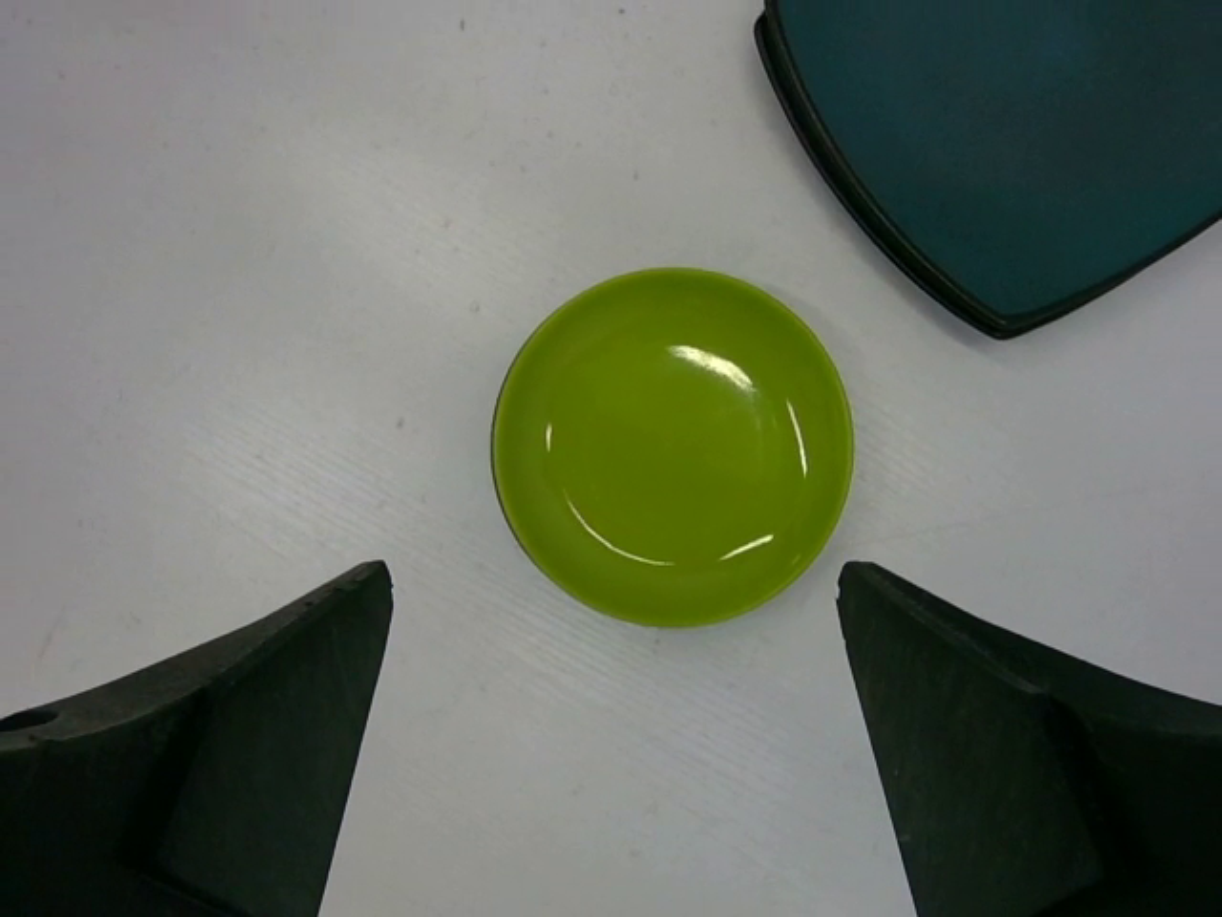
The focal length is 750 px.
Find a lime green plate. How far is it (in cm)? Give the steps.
Position in the image: (673, 428)
Edge pixels: (493, 447), (850, 447)
Apparent span = 850 − 493 = 357 px
Real span ≈ 15.0 cm
Depth = focal length × real span ÷ apparent span = 750 × 15.0 ÷ 357 = 31.5 cm
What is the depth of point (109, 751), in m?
0.07
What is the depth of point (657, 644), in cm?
34.1
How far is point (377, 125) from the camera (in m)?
0.35
